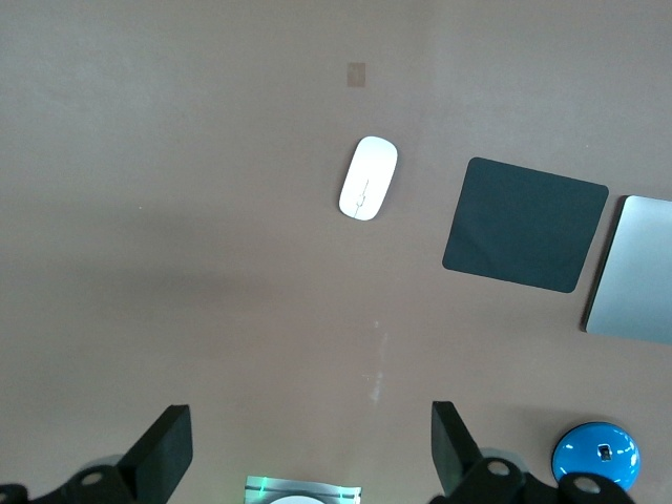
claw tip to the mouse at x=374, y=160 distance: 42.8 cm
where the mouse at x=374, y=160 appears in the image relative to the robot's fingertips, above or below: above
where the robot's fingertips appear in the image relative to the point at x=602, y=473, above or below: above
